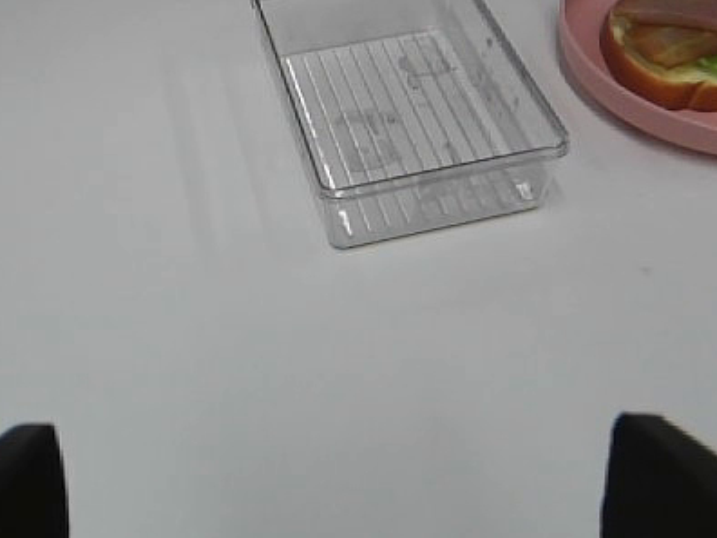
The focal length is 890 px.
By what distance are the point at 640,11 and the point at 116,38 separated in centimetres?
34.0

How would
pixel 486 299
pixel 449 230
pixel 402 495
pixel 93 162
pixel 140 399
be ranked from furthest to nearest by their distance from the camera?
pixel 93 162
pixel 449 230
pixel 486 299
pixel 140 399
pixel 402 495

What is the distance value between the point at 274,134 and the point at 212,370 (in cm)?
17.1

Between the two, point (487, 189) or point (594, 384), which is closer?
point (594, 384)

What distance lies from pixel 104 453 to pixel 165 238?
0.13 metres

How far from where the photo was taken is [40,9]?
2.034ft

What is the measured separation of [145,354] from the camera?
0.43m

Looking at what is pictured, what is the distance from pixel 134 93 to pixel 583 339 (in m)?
0.32

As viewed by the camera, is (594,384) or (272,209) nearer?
(594,384)

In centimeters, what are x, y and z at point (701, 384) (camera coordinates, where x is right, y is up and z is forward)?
(15.9, -5.3, 42.3)

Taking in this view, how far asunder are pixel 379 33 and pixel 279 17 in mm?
71

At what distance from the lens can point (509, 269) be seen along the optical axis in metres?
0.47

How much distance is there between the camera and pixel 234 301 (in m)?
0.46

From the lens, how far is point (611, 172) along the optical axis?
1.687ft

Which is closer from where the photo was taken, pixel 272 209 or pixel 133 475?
pixel 133 475

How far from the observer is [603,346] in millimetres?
437

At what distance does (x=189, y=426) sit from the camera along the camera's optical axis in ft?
1.34

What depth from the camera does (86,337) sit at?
1.442ft

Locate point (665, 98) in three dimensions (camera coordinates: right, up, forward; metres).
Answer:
(0.181, 0.101, 0.535)

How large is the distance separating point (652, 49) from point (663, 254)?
0.14 m

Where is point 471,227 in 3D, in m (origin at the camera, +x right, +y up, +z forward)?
(0.062, 0.023, 0.488)

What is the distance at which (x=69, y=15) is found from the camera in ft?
2.02

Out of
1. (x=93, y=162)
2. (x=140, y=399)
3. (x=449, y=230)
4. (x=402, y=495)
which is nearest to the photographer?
(x=402, y=495)
